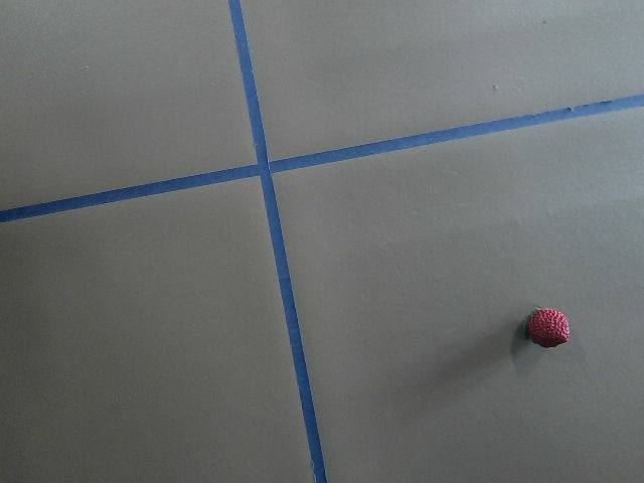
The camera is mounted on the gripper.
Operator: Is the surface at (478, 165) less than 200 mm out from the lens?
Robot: No.
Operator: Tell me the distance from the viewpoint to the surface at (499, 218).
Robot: Its depth is about 393 mm.
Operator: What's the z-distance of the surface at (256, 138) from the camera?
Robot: That's 395 mm.
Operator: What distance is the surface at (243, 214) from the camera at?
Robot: Around 393 mm.
